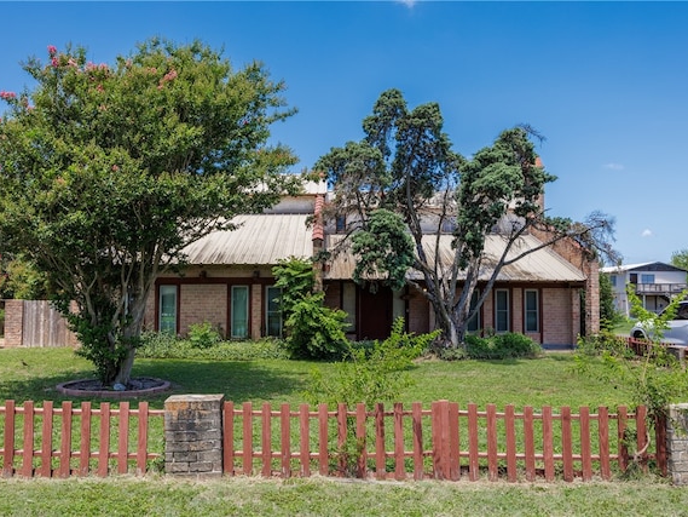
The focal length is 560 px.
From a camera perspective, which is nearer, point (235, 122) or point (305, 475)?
point (305, 475)

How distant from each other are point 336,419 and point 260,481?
1062 mm

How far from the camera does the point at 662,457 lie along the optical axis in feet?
20.6

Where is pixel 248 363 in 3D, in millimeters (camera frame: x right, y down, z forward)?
(-2856, 3144, 16670)

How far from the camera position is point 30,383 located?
12378 millimetres

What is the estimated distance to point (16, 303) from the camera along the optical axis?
63.4 feet

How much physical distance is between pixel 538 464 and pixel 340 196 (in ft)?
40.6

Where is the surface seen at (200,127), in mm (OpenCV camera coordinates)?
(-2810, -2550, 10881)

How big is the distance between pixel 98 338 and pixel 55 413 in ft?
18.4

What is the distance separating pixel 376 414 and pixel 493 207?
11497 mm

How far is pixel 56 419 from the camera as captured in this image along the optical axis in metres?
9.69

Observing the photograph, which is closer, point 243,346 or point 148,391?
point 148,391

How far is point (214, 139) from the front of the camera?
1166cm

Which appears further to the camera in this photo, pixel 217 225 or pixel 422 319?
pixel 422 319

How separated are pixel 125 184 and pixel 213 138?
251 centimetres

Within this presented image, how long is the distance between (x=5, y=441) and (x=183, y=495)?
7.46 feet

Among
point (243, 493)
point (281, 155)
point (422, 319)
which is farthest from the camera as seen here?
point (422, 319)

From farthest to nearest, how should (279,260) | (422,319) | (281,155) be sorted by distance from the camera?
(422,319), (279,260), (281,155)

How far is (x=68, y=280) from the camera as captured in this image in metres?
12.2

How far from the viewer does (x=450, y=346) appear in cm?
1864

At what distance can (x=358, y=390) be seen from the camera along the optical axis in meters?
6.45

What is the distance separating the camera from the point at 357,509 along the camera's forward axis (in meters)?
5.38

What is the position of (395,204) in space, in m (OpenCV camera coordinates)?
(1.73, -1.82, 18.68)
